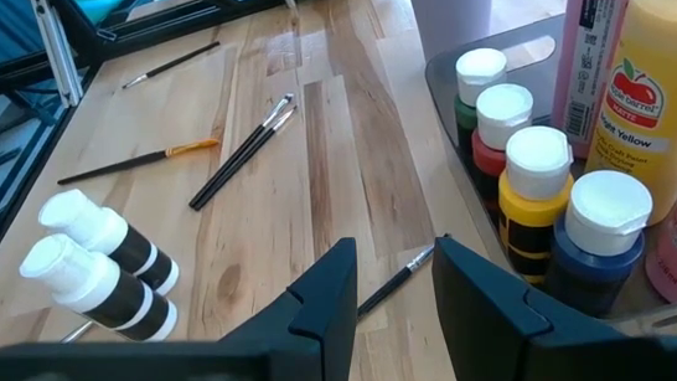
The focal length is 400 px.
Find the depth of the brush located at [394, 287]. 10.1 inches
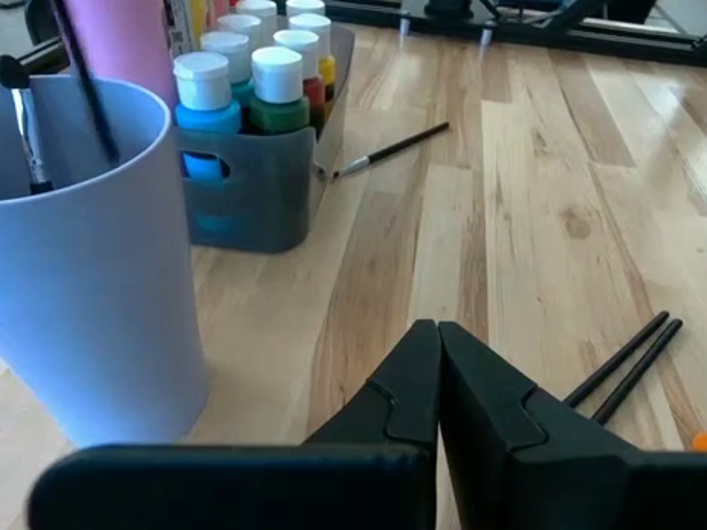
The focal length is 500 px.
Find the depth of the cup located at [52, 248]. 5.0 inches
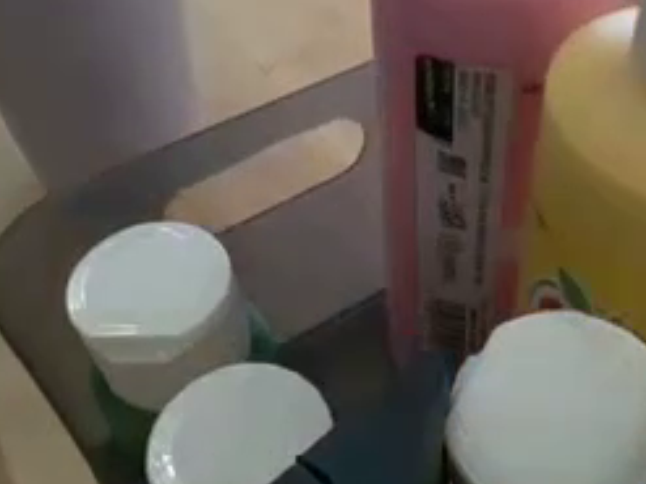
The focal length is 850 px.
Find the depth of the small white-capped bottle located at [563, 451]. 3.4 inches
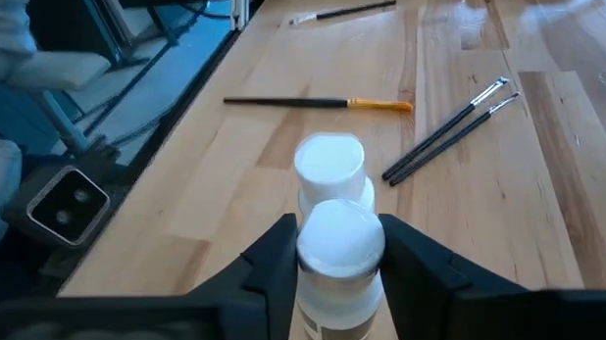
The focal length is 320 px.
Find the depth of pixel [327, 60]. 13.7 inches
